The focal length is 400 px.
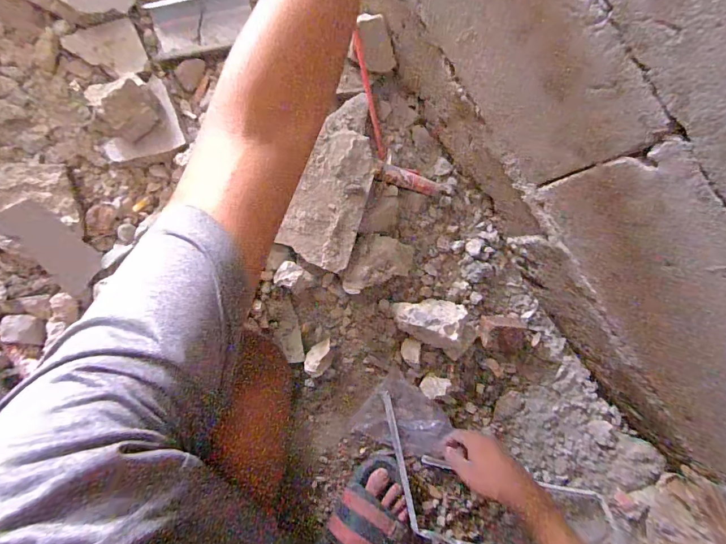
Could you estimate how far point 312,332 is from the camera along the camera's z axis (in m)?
0.624

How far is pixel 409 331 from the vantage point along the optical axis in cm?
64.5

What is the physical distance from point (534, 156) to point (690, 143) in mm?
175

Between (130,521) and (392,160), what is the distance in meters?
0.557

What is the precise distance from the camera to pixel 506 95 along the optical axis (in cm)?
45.0

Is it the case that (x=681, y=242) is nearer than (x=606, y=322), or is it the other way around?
(x=681, y=242)

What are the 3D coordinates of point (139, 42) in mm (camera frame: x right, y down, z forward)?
(-305, -312, 545)

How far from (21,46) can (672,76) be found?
2.432 ft

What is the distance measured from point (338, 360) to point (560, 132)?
44.0cm

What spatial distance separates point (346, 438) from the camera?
646mm

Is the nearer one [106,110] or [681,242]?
[681,242]

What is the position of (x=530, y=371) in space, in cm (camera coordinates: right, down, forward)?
(28.4, 16.9, 67.9)

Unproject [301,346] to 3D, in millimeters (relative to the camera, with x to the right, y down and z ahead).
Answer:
(-95, 116, 618)

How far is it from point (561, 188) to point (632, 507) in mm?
559

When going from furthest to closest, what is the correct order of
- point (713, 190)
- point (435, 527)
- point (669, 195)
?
point (435, 527), point (669, 195), point (713, 190)

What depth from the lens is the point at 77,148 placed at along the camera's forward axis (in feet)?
1.813

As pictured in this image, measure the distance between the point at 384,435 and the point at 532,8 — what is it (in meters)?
0.593

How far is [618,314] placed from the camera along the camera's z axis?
52.2cm

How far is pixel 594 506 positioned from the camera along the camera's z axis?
26.74 inches

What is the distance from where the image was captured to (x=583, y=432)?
0.680 m

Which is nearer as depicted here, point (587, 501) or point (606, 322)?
point (606, 322)

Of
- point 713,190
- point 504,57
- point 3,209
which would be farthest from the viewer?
point 3,209

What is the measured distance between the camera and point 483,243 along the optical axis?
2.143 feet
